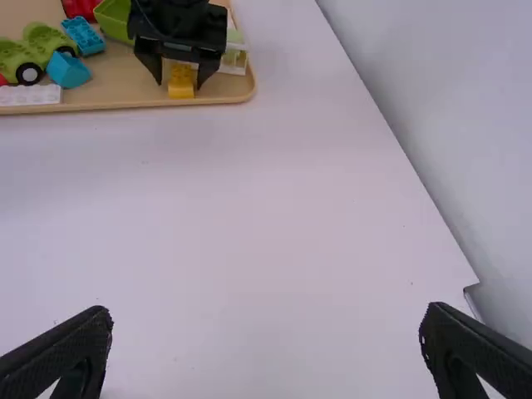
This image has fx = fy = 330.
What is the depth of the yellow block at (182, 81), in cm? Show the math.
True size ≈ 3.0 cm
Opposite edges: (169, 81), (192, 81)
Size in the image = 192 − 169 = 23 px
Distance = focal length × true size ÷ size in the image = 330 × 3.0 ÷ 23 = 43.0 cm
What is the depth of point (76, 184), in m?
0.349
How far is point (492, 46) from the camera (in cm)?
35.1
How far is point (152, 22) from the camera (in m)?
0.331
